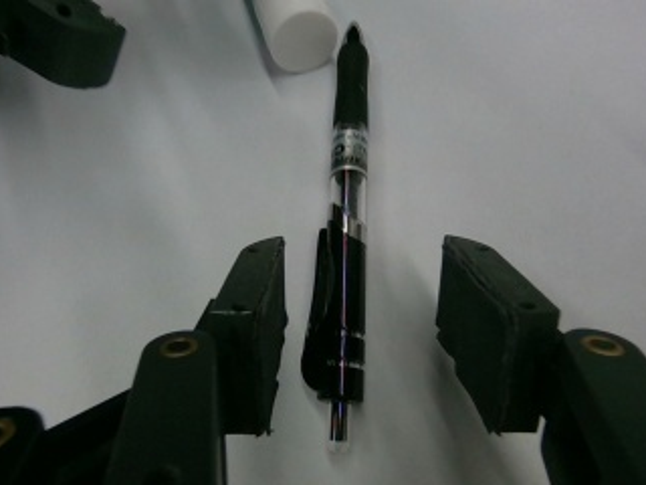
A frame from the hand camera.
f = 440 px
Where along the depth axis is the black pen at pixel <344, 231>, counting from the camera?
12.7 centimeters
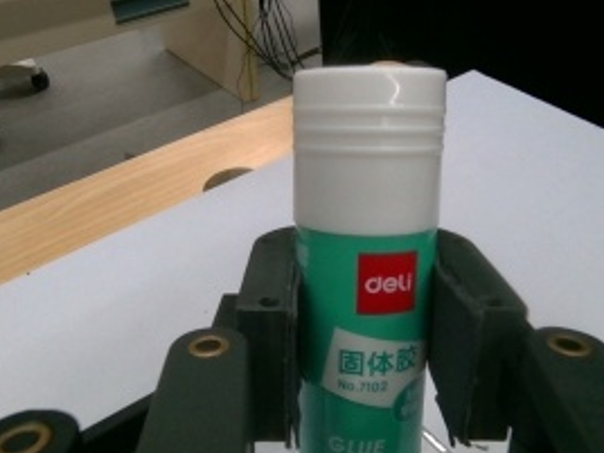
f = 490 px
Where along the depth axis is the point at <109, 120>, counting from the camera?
161.1 centimeters
